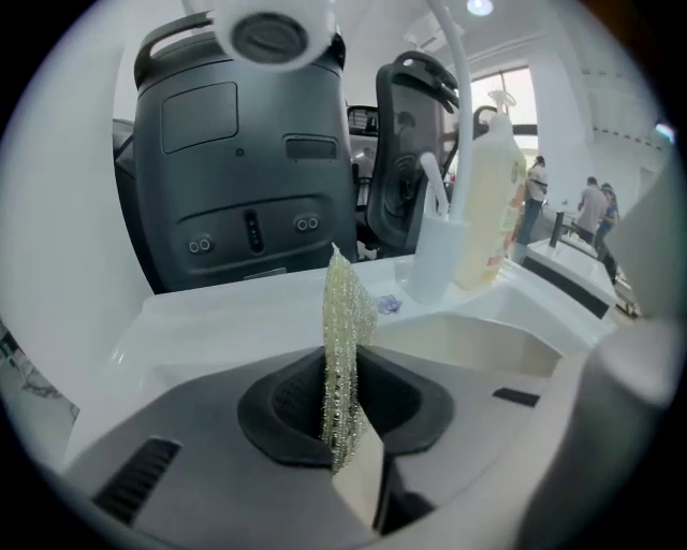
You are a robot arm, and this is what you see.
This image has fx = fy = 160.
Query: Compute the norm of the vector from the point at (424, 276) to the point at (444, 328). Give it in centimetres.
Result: Roughly 7 centimetres in a straight line.
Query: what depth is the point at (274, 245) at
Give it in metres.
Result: About 0.33 metres.
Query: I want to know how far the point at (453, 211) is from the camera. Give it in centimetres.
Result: Maybe 16 centimetres.
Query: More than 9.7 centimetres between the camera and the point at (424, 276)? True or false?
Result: True
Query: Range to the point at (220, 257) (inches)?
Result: Close to 11 inches.
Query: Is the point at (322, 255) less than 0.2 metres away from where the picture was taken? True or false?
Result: False
